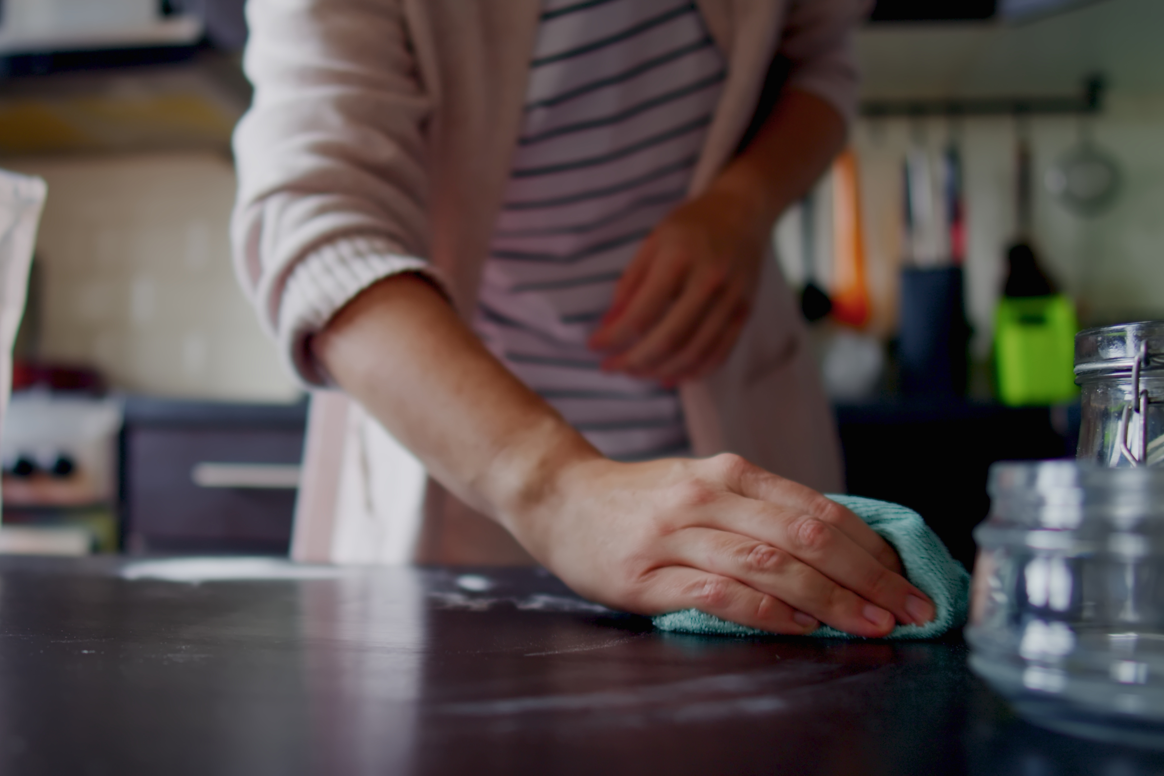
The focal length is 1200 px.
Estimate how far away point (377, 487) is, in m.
0.92
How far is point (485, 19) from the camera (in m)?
0.82
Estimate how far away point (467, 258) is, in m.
0.84
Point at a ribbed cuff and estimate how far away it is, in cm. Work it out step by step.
Pixel: (335, 292)
Edge pixels: (282, 343), (391, 240)
Size in the image = √((391 − 282)² + (343 − 240)²) = 150 px
True size ≈ 8.3 cm
Depth = focal length × true size ÷ size in the image = 1200 × 8.3 ÷ 150 = 66.4 cm
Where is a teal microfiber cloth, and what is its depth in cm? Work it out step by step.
Pixel: (915, 564)
Edge pixels: (653, 623), (956, 561)
Size in the image = √((956 − 653)² + (623 − 561)²) = 309 px
True size ≈ 13.2 cm
Depth = focal length × true size ÷ size in the image = 1200 × 13.2 ÷ 309 = 51.3 cm
